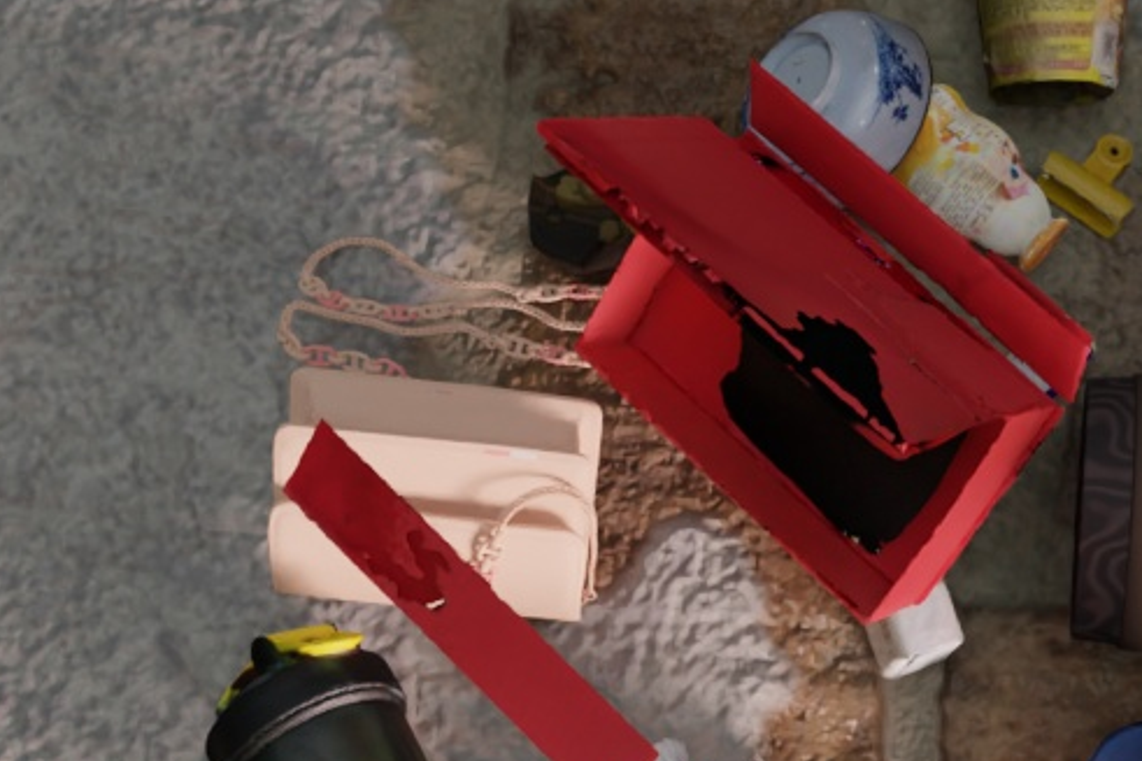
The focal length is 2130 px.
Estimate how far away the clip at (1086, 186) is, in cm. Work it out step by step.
Opposite edges: (1113, 133), (1112, 239)
True size ≈ 5.6 cm
Apparent size = sqrt((1113 - 1112)^2 + (239 - 133)^2) = 106 px
Depth = focal length * true size / apparent size = 2130 * 5.6 / 106 = 112.5 cm
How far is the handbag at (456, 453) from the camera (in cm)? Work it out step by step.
Opposite edges: (381, 239), (381, 603)
True size ≈ 18.5 cm
Apparent size = 603 - 239 = 364 px
Depth = focal length * true size / apparent size = 2130 * 18.5 / 364 = 108.3 cm
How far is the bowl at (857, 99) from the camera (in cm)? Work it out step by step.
Opposite edges: (783, 35), (912, 145)
True size ≈ 8.7 cm
Apparent size = sqrt((912 - 783)^2 + (145 - 35)^2) = 170 px
Depth = focal length * true size / apparent size = 2130 * 8.7 / 170 = 109.0 cm
